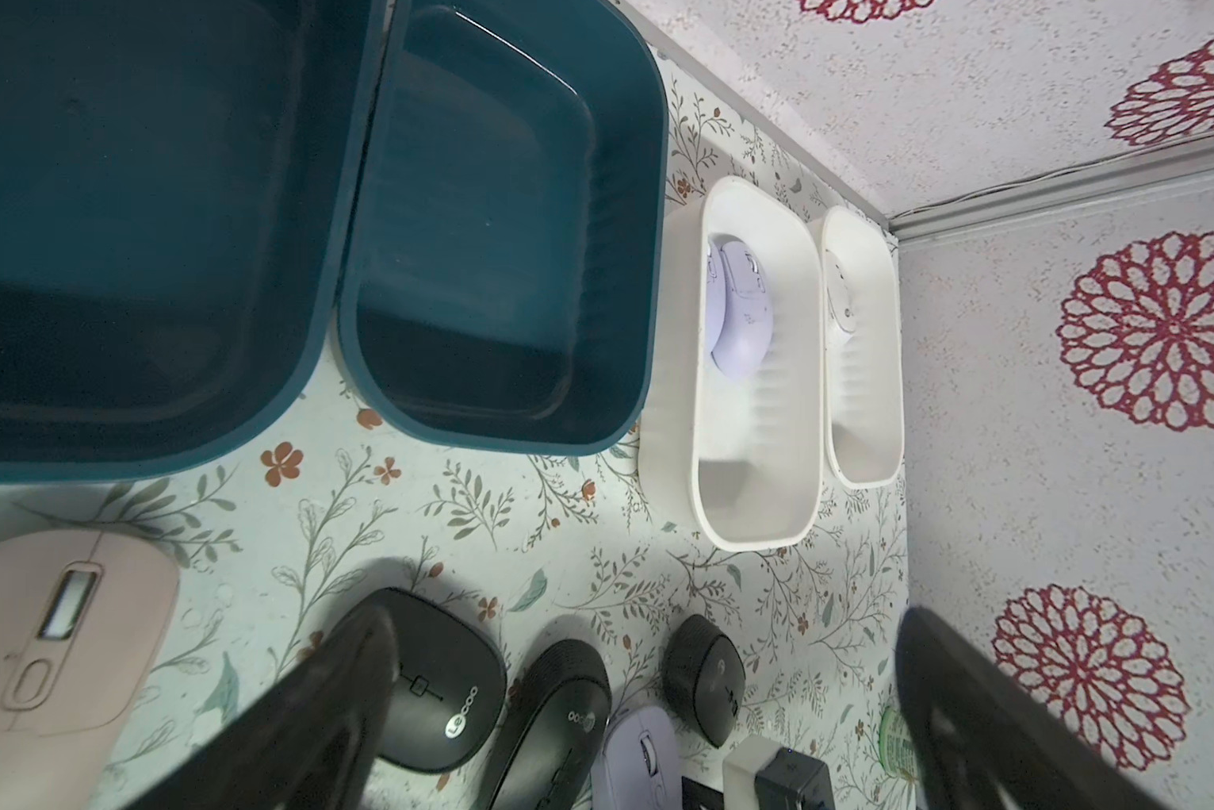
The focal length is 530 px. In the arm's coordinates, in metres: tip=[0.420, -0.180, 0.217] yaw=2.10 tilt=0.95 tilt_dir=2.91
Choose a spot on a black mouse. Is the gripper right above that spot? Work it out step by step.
Black mouse: at (448, 686)
Spot straight below the gripper: (329, 508)
Error right in the picture ≈ -0.029 m (measured parallel to the ground, though from here the point appears right of the landing spot)
Error up in the picture ≈ -0.005 m
Picture right, in the arm's axes = (cos(yaw), sin(yaw)) = (cos(2.10), sin(2.10)) = (-0.505, 0.863)
Picture up, in the arm's axes = (-sin(yaw), cos(yaw)) = (-0.863, -0.505)
Move = error right × picture right + error up × picture up = -0.029 × (-0.505, 0.863) + (-0.005) × (-0.863, -0.505) = (0.019, -0.023) m
Goal = tip + move = (0.420, -0.180) + (0.019, -0.023) = (0.439, -0.203) m
Distance to move = √(0.019² + (-0.023)²) = 0.030 m
Lined up (within 0.02 m)? 0.030 ≥ 0.02, so no
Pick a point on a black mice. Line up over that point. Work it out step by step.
Black mice: at (549, 742)
Spot straight below the gripper: (329, 508)
Error right in the picture ≈ 0.106 m
Error up in the picture ≈ -0.121 m
Picture right, in the arm's axes = (cos(yaw), sin(yaw)) = (cos(2.10), sin(2.10)) = (-0.505, 0.863)
Picture up, in the arm's axes = (-sin(yaw), cos(yaw)) = (-0.863, -0.505)
Move = error right × picture right + error up × picture up = 0.106 × (-0.505, 0.863) + (-0.121) × (-0.863, -0.505) = (0.051, 0.153) m
Goal = tip + move = (0.420, -0.180) + (0.051, 0.153) = (0.471, -0.027) m
Distance to move = √(0.051² + 0.153²) = 0.161 m
Lined up before moving (within 0.02 m)? 0.161 ≥ 0.02, so no
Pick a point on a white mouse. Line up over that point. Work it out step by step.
White mouse: at (47, 630)
Spot straight below the gripper: (329, 508)
Error right in the picture ≈ -0.084 m
Error up in the picture ≈ -0.024 m
Picture right, in the arm's axes = (cos(yaw), sin(yaw)) = (cos(2.10), sin(2.10)) = (-0.505, 0.863)
Picture up, in the arm's axes = (-sin(yaw), cos(yaw)) = (-0.863, -0.505)
Move = error right × picture right + error up × picture up = -0.084 × (-0.505, 0.863) + (-0.024) × (-0.863, -0.505) = (0.063, -0.060) m
Goal = tip + move = (0.420, -0.180) + (0.063, -0.060) = (0.483, -0.240) m
Distance to move = √(0.063² + (-0.060)²) = 0.087 m
Lined up before moving (within 0.02 m)? 0.087 ≥ 0.02, so no
